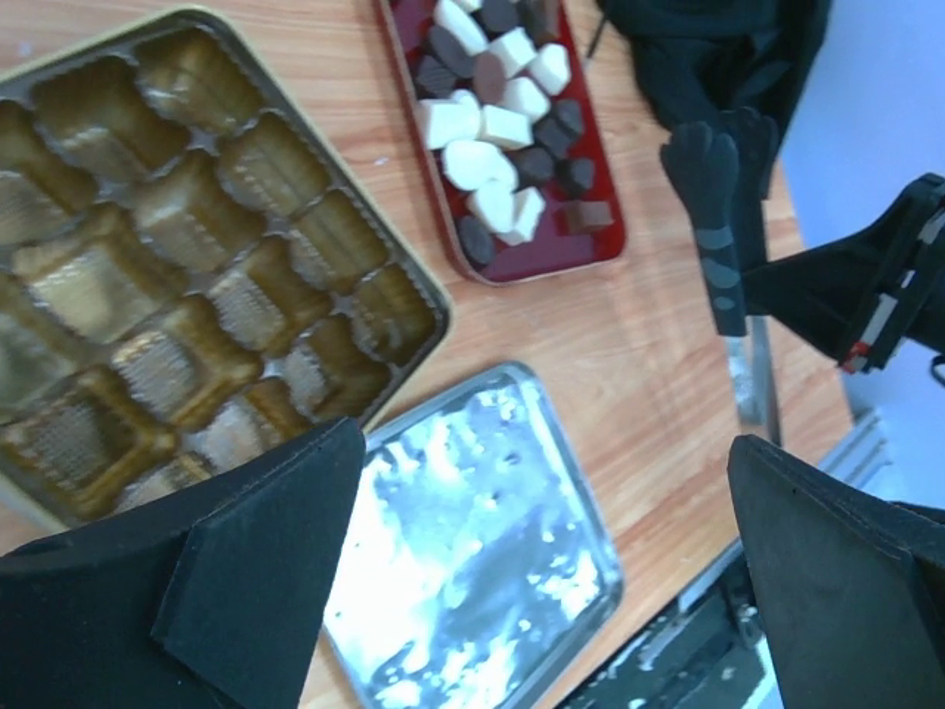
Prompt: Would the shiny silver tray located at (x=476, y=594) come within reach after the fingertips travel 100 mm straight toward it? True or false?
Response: false

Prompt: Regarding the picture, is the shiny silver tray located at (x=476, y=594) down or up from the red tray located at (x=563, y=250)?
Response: down

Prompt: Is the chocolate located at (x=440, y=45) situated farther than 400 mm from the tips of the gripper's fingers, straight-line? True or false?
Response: false

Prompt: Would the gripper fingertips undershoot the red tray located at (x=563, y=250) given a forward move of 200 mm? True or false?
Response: true

